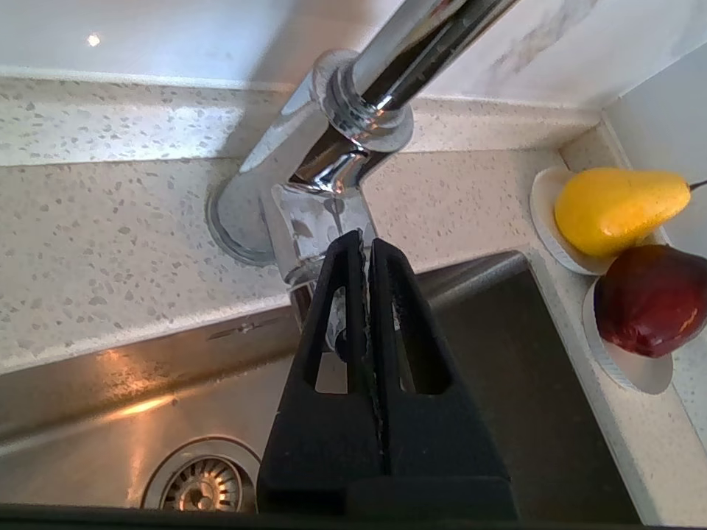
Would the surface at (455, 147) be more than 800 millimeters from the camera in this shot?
no
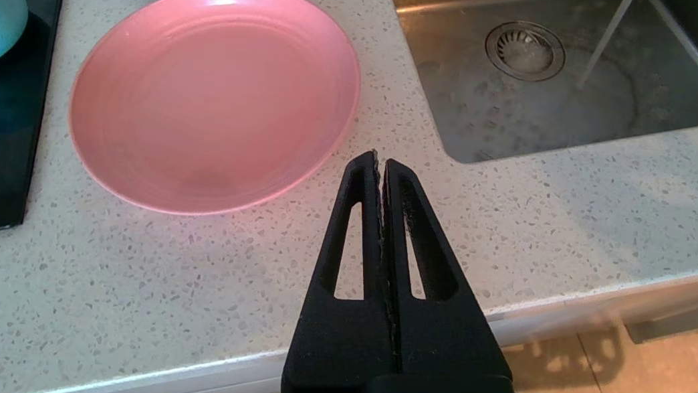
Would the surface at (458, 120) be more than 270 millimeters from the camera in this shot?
yes
